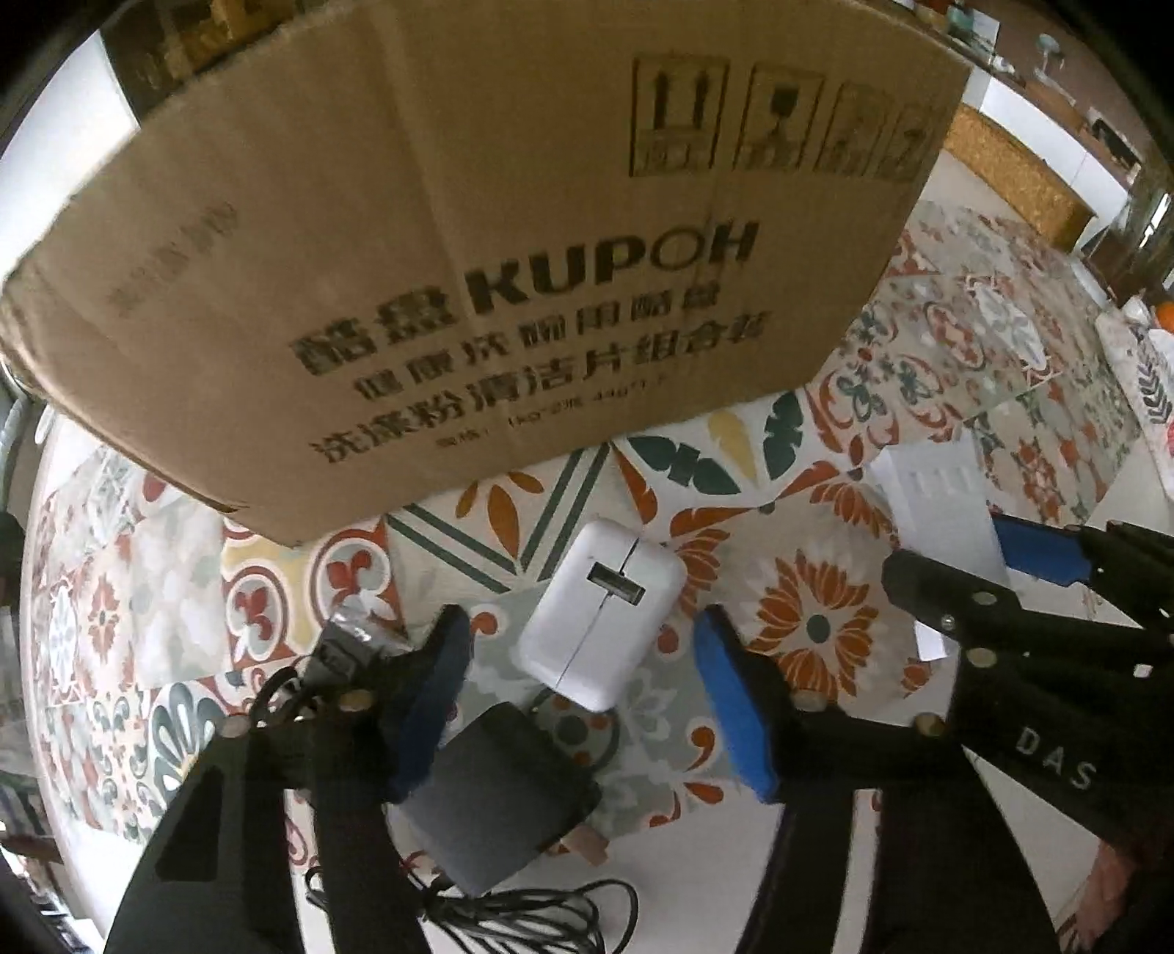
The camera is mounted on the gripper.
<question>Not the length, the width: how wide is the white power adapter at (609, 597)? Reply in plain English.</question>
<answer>About 2.8 cm, judging by the image.</answer>
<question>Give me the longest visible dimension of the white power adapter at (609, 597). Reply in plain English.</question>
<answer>close to 4.2 cm</answer>
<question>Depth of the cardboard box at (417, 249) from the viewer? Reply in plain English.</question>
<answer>6.8 cm from the camera.</answer>
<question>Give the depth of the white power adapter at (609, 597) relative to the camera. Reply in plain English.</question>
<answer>About 10.4 cm.</answer>
